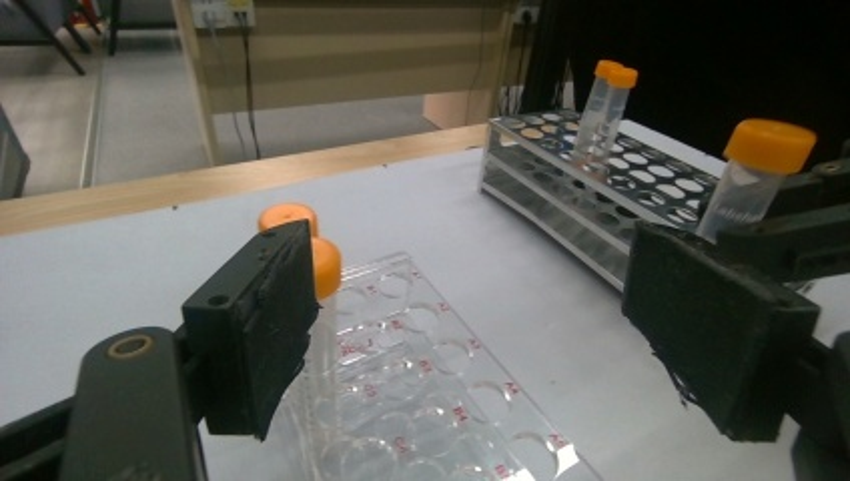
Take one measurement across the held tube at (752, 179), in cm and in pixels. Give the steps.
Actual span ≈ 3.5 cm
Endpoints: (731, 223), (781, 123)
Span in the image = sqrt((781 - 731)^2 + (223 - 123)^2) = 112 px
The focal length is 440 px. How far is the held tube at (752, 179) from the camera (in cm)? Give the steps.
Distance = focal length * actual span / span in the image = 440 * 3.5 / 112 = 13.8 cm
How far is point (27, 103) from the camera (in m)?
2.231
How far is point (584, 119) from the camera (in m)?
0.392
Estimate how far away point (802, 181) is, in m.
0.168
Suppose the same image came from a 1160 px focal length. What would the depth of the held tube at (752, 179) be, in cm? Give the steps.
Distance = focal length * actual span / span in the image = 1160 * 3.5 / 112 = 36.2 cm
